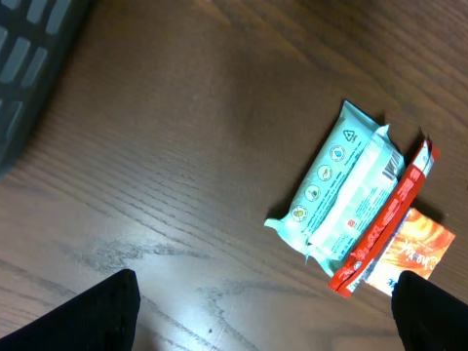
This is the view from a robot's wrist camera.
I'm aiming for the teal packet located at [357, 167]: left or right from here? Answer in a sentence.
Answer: To reach the teal packet, the hand has to go right.
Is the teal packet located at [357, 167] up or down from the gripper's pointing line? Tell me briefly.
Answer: It's down.
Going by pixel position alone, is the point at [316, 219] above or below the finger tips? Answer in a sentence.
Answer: In the photo, the point at [316, 219] is above the finger tips.
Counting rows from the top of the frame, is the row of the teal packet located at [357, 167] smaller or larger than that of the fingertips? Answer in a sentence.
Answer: The row number is smaller for the teal packet located at [357, 167].
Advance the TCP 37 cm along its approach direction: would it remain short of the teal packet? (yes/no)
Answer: No.
